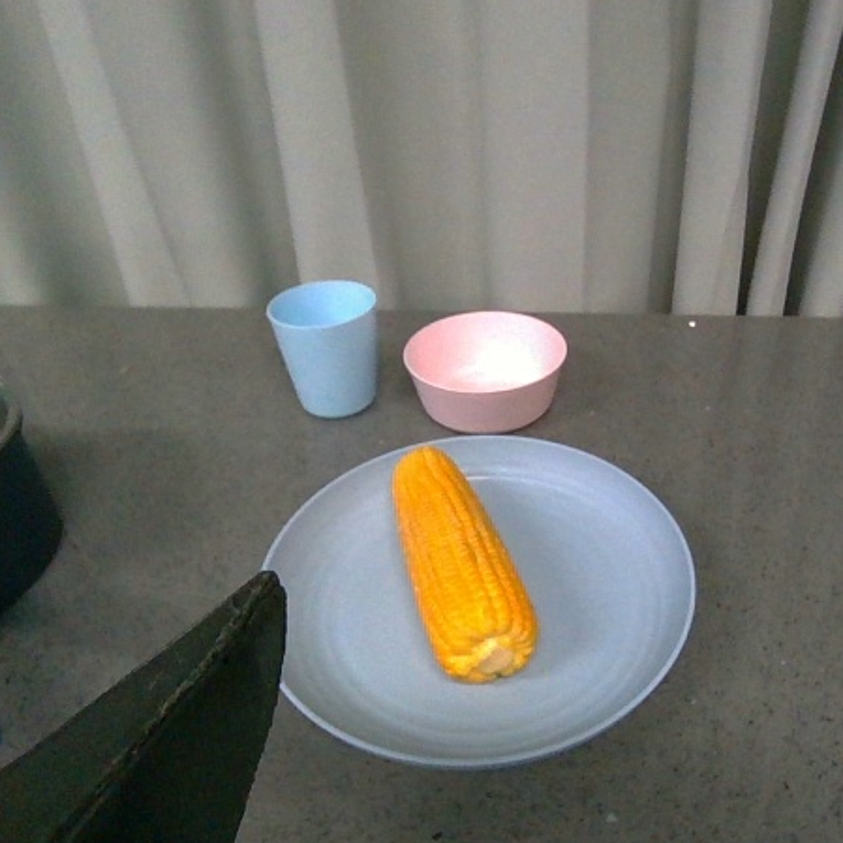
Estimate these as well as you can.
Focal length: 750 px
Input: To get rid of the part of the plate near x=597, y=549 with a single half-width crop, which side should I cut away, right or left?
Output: right
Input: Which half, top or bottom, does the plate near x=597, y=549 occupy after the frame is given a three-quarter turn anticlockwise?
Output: bottom
